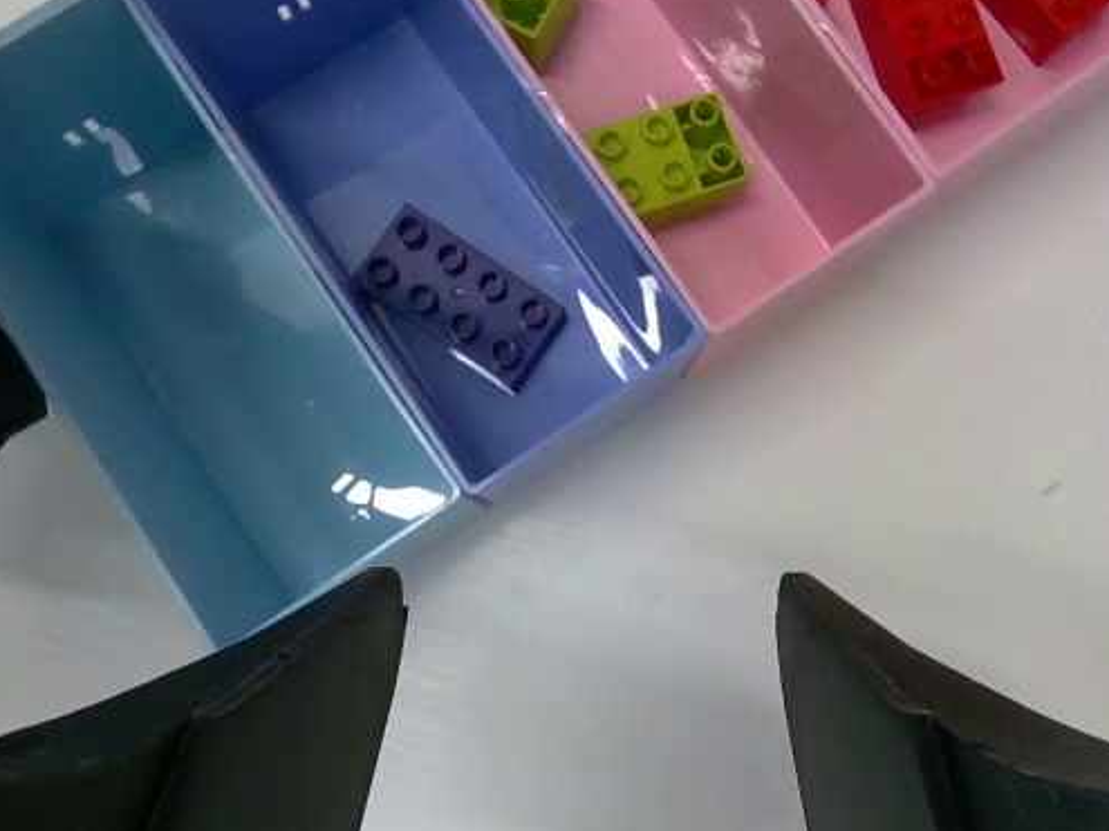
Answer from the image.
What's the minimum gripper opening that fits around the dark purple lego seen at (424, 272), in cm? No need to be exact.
Best guess: 3 cm.
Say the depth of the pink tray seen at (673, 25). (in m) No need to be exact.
About 0.31 m.
